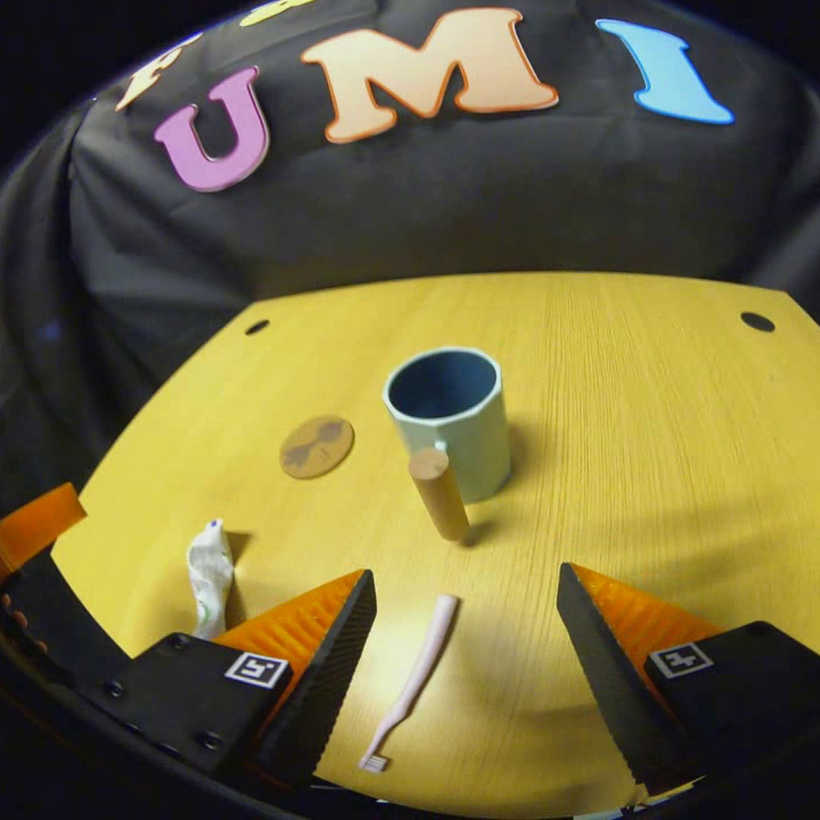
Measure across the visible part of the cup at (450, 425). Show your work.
True span ≈ 6.3 cm
Edges: (399, 431), (504, 419)
Span in the image = √((504 - 399)² + (431 - 419)²) = 106 px
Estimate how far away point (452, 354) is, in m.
0.26
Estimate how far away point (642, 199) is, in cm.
41.4
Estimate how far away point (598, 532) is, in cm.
22.5
